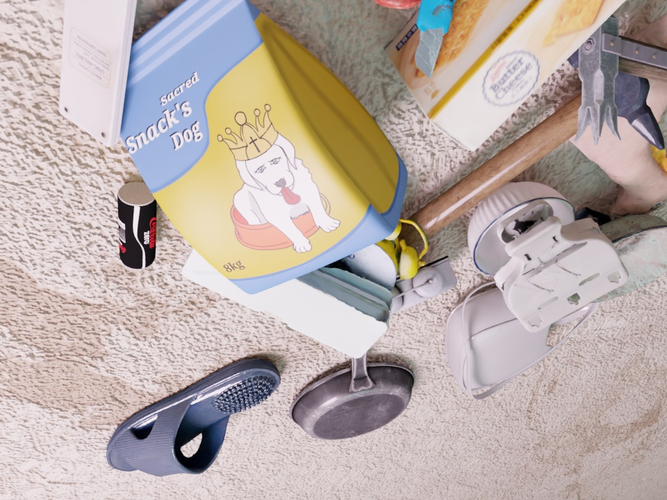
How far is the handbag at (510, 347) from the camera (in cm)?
84.8
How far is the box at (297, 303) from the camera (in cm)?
61.1
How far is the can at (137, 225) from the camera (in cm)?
56.3
